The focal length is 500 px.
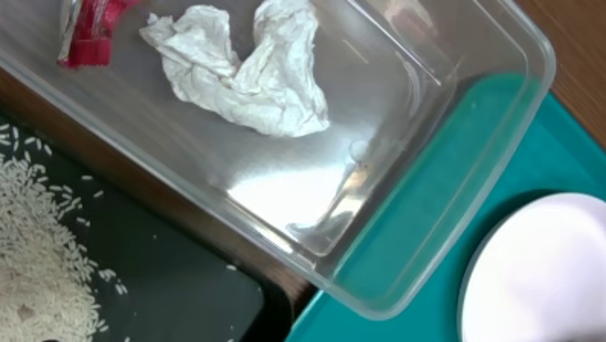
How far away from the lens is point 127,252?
1.028 ft

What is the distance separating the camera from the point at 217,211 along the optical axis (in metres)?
0.309

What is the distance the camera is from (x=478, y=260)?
1.200 feet

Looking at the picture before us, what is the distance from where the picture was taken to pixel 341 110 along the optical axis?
0.350 m

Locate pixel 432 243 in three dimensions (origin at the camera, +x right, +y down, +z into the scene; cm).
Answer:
(6.9, 3.9, 26.2)

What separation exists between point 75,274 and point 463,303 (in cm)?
26.7

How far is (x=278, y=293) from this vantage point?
1.117 feet

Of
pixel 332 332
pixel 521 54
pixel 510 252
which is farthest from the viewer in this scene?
pixel 510 252

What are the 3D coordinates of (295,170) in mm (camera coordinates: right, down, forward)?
(-5, 0, 342)

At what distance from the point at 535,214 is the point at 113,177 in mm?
305

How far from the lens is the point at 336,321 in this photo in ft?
1.156

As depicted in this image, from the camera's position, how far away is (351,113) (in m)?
0.352

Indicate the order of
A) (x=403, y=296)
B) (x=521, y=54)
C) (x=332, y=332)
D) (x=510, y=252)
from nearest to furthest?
(x=403, y=296) < (x=521, y=54) < (x=332, y=332) < (x=510, y=252)

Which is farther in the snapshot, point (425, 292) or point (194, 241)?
point (425, 292)

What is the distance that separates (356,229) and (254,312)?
0.091m

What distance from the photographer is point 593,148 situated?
396 millimetres

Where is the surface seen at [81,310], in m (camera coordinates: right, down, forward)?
(-0.137, 0.087, 0.306)

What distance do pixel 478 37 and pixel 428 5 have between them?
0.124 feet

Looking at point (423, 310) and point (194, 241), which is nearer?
point (194, 241)

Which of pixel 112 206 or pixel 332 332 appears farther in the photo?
pixel 332 332

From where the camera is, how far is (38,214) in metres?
0.298

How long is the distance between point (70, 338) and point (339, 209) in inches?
7.55

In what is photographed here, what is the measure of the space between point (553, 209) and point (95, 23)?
34.3 centimetres
